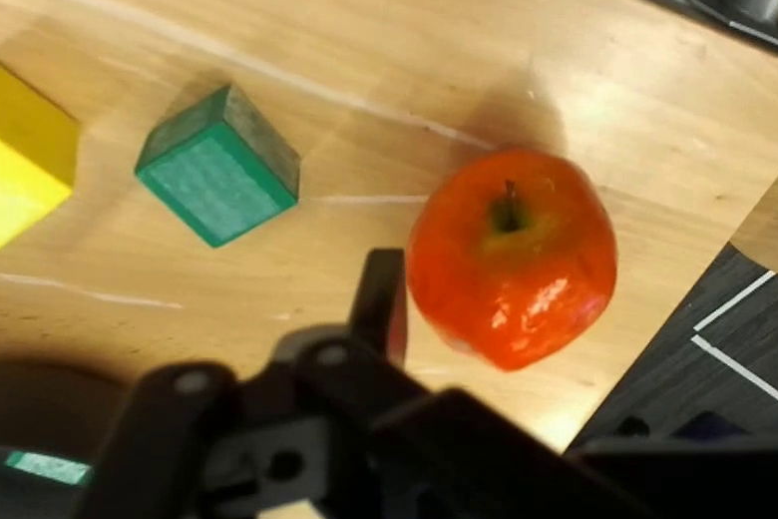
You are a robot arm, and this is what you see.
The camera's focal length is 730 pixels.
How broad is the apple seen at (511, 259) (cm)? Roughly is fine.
7 centimeters
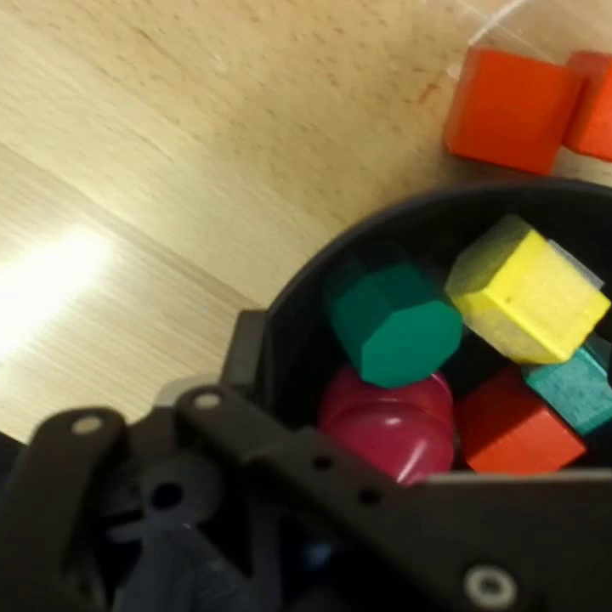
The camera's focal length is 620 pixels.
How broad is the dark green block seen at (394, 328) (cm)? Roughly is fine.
4 centimeters
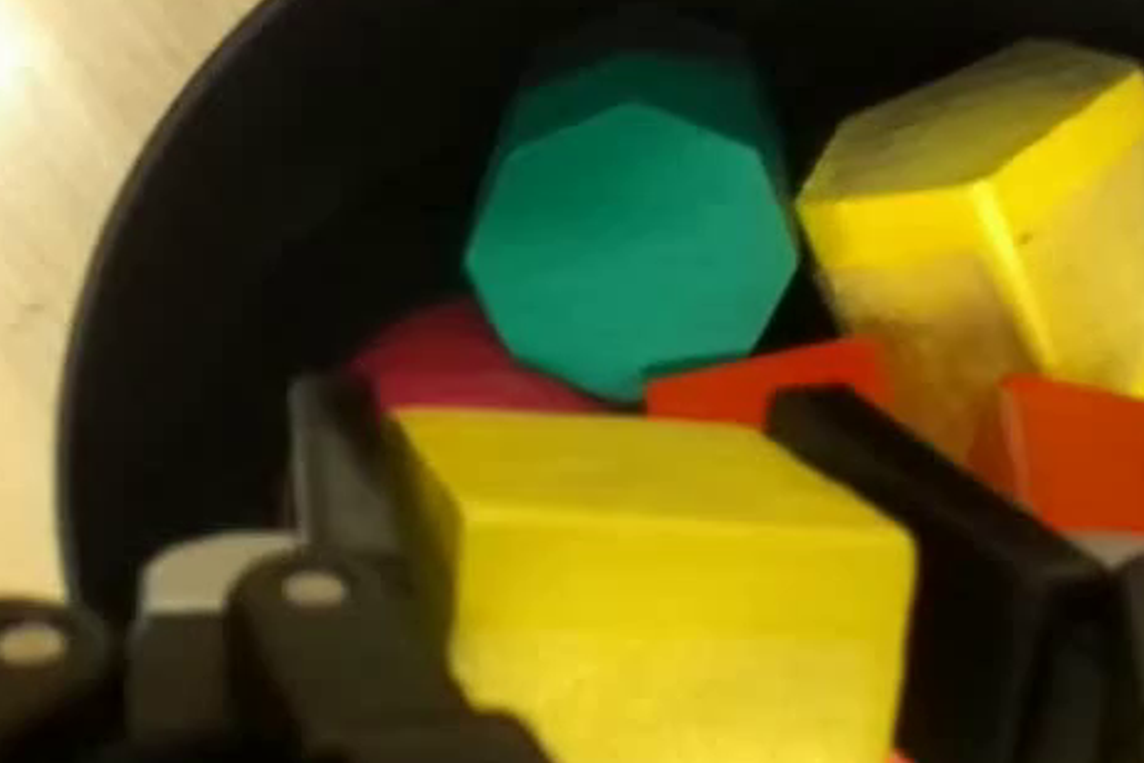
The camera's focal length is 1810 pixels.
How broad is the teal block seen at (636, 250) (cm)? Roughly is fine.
4 centimeters
